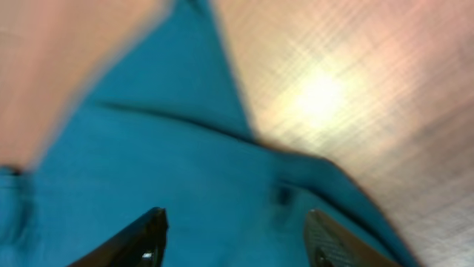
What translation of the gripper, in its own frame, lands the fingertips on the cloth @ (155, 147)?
8.4cm to the left, 4.8cm down, 15.0cm forward.
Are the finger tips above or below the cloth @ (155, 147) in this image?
Below.
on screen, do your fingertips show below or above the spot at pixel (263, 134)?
Below.
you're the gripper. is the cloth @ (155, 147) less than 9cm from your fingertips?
No.
